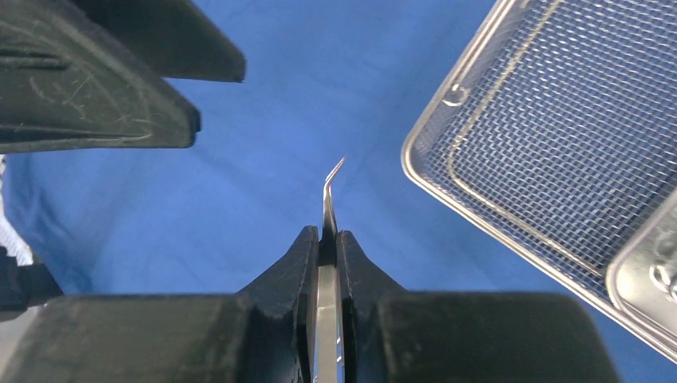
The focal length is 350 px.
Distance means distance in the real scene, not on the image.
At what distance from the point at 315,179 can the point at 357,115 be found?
8.2cm

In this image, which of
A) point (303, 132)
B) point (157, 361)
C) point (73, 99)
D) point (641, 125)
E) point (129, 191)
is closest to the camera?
point (157, 361)

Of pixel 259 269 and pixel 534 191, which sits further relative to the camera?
pixel 259 269

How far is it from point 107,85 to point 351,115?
0.29 m

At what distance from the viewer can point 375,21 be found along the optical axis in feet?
1.19

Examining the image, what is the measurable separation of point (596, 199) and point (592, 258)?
4.7 cm

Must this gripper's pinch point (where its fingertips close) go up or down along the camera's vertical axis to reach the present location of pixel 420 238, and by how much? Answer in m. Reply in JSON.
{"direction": "down", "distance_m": 0.023}

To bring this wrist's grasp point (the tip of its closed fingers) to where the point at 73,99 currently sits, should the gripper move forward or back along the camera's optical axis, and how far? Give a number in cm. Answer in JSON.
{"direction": "back", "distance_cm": 5.6}

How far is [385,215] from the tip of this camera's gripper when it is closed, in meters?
0.20

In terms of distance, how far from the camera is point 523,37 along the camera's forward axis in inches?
11.91

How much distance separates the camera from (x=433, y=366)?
0.098 feet

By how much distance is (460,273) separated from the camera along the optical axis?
1.028 ft

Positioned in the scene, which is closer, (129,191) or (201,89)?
(201,89)

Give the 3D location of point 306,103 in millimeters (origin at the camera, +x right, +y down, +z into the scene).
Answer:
(-31, -105, 391)

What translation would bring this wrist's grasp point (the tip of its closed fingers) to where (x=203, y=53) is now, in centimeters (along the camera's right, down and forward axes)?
(-5.7, -8.3, 0.8)

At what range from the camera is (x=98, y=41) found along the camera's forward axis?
8.7 centimetres

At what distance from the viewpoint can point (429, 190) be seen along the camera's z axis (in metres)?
0.27

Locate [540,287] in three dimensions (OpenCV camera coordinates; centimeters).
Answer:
(17.2, 7.7, 28.7)

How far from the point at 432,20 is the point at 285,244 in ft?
0.92

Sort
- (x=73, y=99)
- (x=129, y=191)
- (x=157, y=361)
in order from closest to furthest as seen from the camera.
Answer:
1. (x=157, y=361)
2. (x=73, y=99)
3. (x=129, y=191)

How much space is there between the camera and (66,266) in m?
0.54

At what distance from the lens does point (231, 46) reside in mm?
158

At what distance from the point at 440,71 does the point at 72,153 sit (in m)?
0.59

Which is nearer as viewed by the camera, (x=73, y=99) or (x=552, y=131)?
(x=73, y=99)

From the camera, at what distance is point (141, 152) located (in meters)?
0.50

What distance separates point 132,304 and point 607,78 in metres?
0.36

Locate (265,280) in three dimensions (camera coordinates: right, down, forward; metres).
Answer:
(-0.018, 0.022, 0.089)
